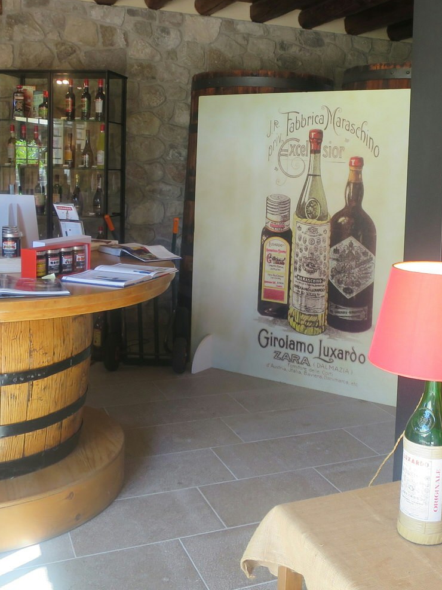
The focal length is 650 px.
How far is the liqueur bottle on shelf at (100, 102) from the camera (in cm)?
484.8
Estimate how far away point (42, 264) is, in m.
2.434
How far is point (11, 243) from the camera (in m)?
2.572
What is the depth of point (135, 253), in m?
3.094
